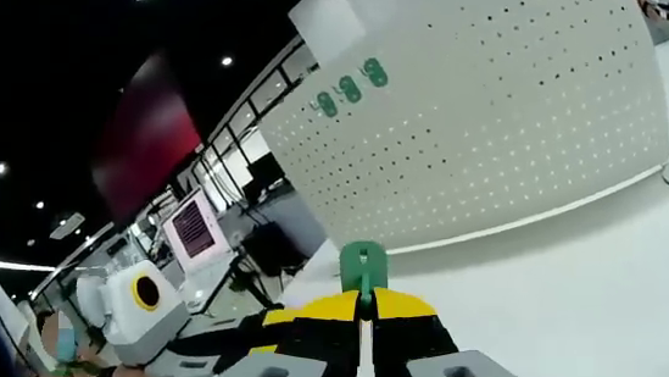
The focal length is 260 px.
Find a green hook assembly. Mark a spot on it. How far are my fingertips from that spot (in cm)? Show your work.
Where the fingertips would meet: pixel (387, 275), depth ≈ 12.8 cm
Green hook assembly: pixel (363, 267), depth ≈ 12.7 cm
Ahead = object depth - fingertip depth = 12.7 - 12.8 = -0.1 cm
Right of the fingertips ≈ -1.2 cm
Down from the fingertips ≈ -0.5 cm
Straight-line distance = sqrt(ahead^2 + right^2 + down^2) = sqrt((-0.1)^2 + (-1.2)^2 + (-0.5)^2) = 1.3 cm
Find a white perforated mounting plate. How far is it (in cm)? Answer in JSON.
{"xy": [508, 99], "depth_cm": 29.5}
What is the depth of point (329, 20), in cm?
247.8
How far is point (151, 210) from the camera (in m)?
4.130
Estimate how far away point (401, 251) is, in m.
0.498
